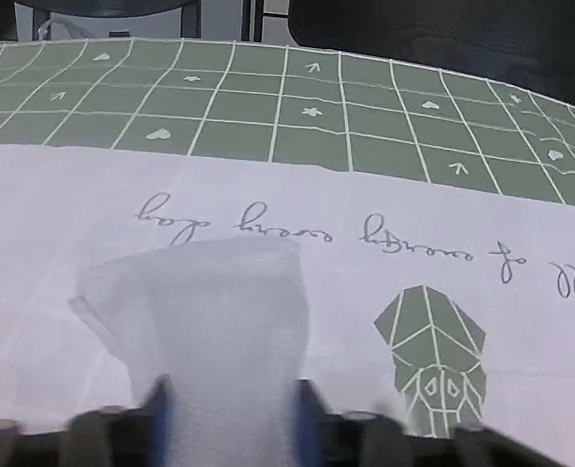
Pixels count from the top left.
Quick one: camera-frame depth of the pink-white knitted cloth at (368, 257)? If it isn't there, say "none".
none
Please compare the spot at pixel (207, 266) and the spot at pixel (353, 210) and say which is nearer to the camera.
The spot at pixel (207, 266) is nearer the lens.
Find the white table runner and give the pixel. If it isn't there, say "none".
(382, 287)
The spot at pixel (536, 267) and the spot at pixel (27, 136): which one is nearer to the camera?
That would be the spot at pixel (536, 267).
